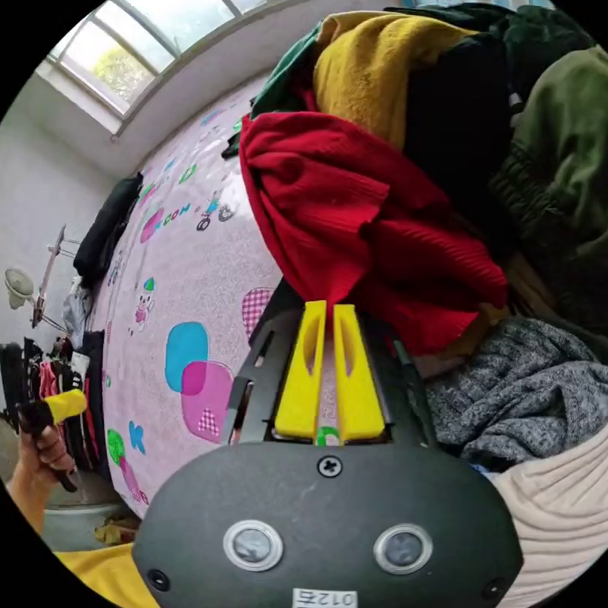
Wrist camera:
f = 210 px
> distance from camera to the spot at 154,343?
14.0 in
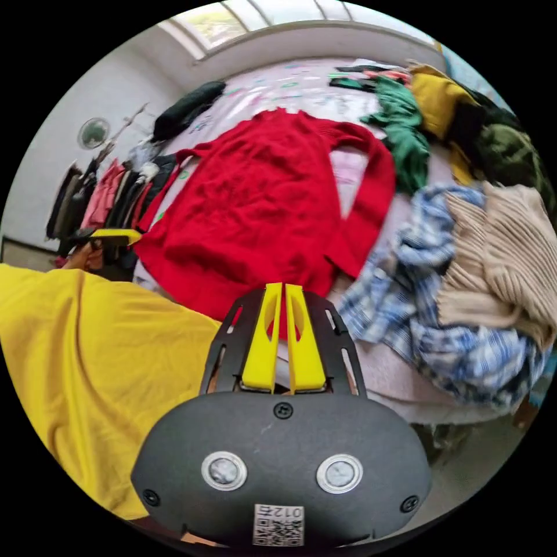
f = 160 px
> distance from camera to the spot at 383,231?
8.6 in
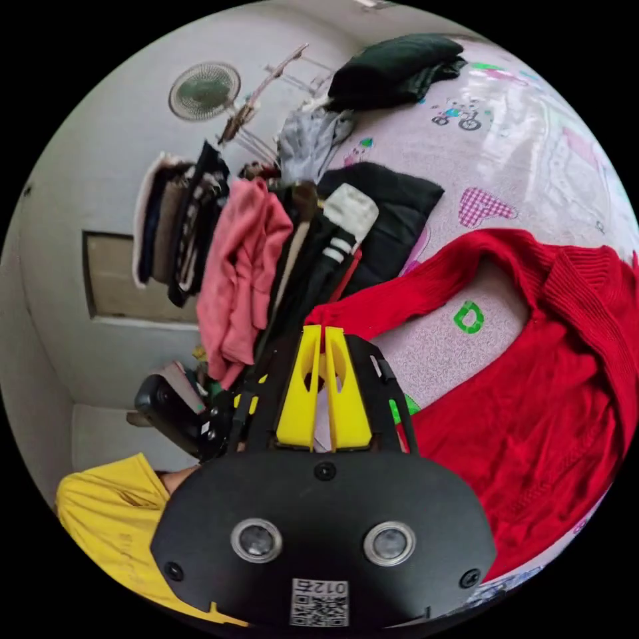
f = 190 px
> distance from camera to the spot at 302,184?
7.1 in
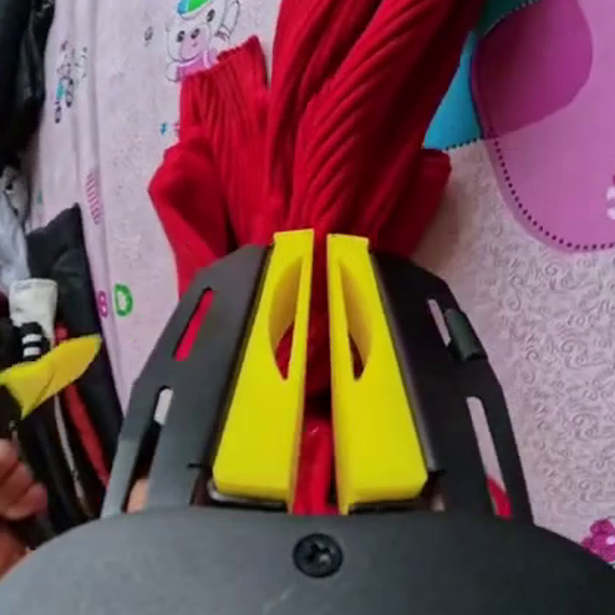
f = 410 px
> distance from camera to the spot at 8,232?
31.2 in
